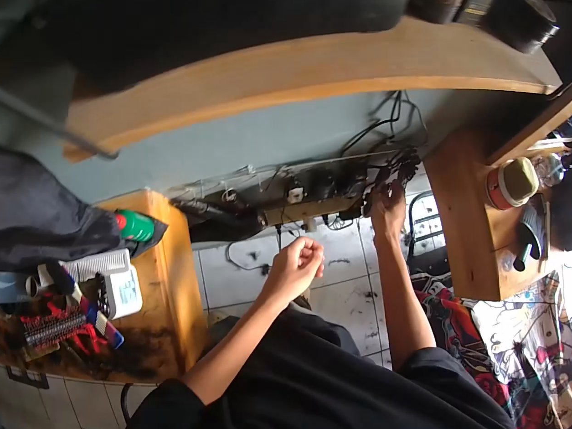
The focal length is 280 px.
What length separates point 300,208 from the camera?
0.74 metres

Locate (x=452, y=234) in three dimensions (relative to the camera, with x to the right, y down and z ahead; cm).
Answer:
(38.8, 4.3, 56.7)

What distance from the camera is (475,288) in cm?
49.6

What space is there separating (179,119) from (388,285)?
0.41 meters

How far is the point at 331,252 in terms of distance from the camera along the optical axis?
1.32 metres

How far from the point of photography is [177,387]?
295mm

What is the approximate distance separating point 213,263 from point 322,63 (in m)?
1.29

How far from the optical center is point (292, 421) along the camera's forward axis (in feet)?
0.74

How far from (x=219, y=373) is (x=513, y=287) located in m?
0.56

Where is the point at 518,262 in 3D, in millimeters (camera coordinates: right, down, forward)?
(446, 84, 385)

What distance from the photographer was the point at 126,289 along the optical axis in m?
0.36

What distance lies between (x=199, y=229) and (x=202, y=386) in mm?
461

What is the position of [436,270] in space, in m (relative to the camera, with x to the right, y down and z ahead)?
(0.668, 0.238, 1.090)

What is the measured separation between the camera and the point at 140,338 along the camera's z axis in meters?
0.39

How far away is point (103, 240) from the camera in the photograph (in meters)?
0.31

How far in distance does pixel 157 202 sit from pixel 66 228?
10.11 inches

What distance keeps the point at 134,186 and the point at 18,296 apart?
0.34m

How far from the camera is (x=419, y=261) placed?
3.834 ft
